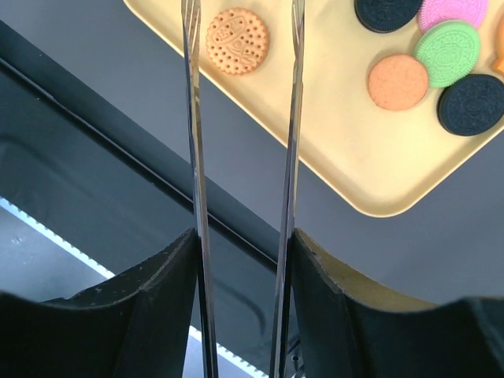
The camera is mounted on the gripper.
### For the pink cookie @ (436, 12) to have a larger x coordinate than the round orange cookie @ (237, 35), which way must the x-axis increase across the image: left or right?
right

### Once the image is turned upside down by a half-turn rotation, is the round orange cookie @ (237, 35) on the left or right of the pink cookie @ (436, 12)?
right

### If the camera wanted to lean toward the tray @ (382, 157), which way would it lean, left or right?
right

